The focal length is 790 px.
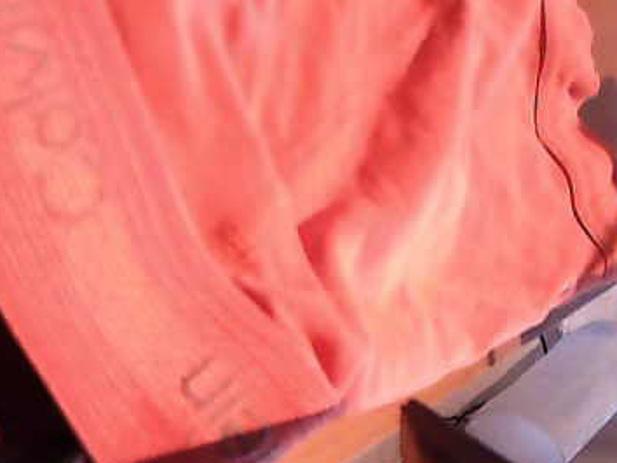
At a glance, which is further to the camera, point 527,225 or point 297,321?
point 527,225

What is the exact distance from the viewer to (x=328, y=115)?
17.6cm

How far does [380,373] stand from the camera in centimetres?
18.0

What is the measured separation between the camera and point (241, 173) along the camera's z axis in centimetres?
15.3

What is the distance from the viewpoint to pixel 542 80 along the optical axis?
271mm

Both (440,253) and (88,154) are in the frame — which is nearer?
(88,154)

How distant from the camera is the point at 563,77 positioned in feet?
0.910

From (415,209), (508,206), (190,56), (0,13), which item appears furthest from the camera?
(508,206)

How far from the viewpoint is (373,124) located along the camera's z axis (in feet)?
0.617

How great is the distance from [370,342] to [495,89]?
0.101 meters

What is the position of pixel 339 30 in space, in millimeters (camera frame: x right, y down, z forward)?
(6, -44, 178)

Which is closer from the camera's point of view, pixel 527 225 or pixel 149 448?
pixel 149 448

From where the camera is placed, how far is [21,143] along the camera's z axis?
11.4 cm

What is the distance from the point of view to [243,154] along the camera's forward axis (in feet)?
0.503

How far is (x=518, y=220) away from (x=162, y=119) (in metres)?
0.149

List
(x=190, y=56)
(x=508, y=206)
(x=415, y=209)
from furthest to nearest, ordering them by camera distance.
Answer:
(x=508, y=206)
(x=415, y=209)
(x=190, y=56)

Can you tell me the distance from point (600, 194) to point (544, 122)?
3.9cm

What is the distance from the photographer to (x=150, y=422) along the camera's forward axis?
0.403 ft

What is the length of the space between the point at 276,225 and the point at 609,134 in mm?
229

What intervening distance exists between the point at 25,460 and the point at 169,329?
3.3 cm

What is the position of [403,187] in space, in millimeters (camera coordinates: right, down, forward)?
(22, -10, 187)

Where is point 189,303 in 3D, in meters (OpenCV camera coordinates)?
(-0.020, 0.012, 0.133)
